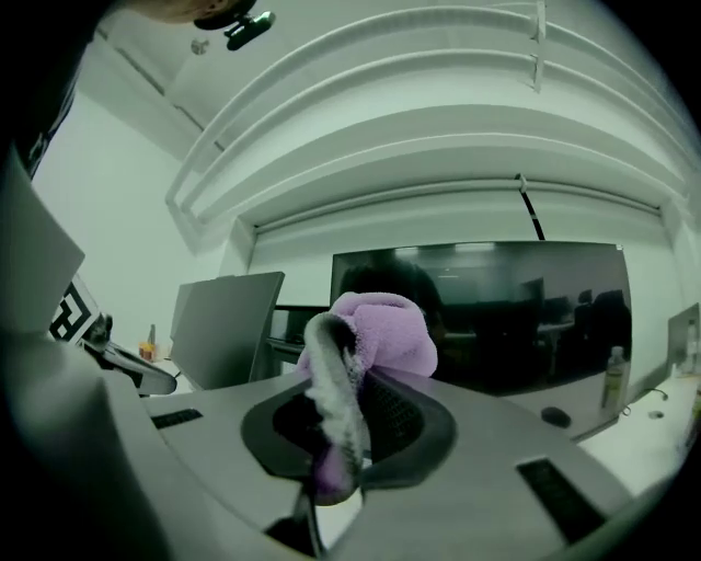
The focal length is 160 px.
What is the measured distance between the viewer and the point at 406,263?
0.272 metres

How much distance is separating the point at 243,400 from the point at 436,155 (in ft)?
3.139

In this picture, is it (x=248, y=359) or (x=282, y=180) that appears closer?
(x=248, y=359)

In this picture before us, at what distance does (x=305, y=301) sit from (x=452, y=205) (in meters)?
0.934

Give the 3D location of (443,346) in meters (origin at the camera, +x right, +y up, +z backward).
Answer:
(0.135, -0.098, -0.223)

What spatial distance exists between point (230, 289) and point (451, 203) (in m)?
1.010

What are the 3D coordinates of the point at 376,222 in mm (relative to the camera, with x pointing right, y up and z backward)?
(125, 320, -867)

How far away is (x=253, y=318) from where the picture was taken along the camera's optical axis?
12.97 inches

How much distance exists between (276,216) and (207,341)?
1047 millimetres

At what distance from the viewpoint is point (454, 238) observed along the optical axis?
0.686 metres

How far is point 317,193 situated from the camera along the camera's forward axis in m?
0.927

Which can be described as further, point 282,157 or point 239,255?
point 239,255

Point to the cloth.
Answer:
(378, 334)

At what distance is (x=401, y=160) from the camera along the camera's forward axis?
0.678 m

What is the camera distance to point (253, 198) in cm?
108.0

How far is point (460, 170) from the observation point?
664 mm

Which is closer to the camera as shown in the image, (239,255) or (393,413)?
(393,413)

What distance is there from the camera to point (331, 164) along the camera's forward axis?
81.2cm
